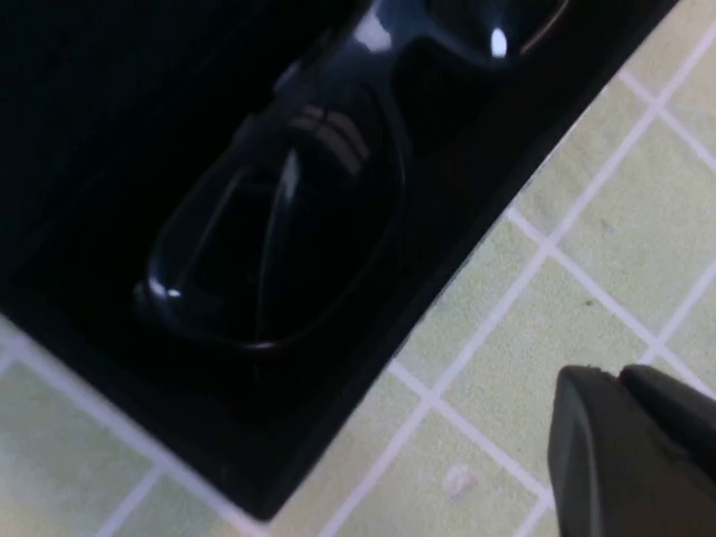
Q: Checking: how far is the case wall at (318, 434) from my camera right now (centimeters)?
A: 12.1 centimetres
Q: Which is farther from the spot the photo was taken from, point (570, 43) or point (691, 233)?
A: point (691, 233)
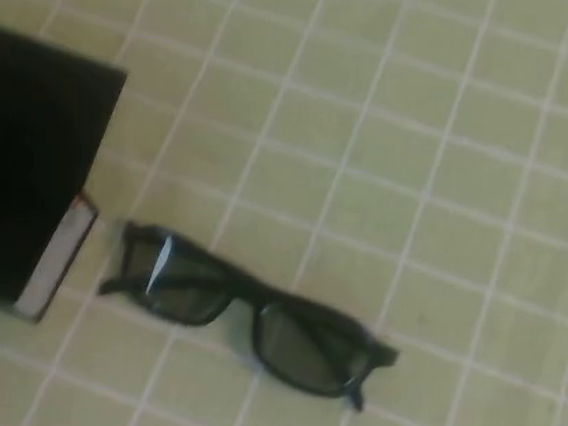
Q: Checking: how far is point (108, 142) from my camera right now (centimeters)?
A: 49.6 centimetres
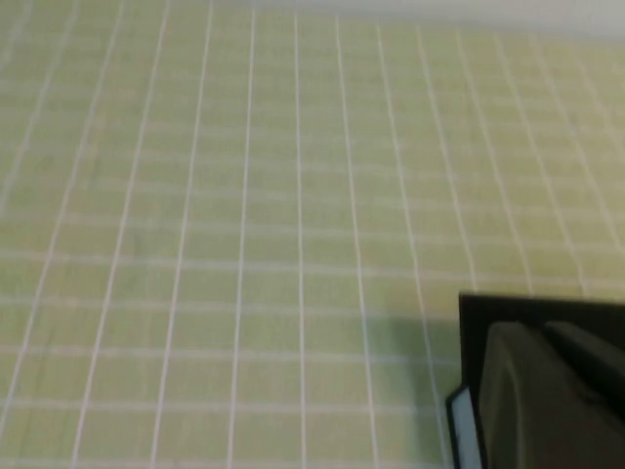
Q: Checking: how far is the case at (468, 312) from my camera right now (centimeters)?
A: 41.7 centimetres
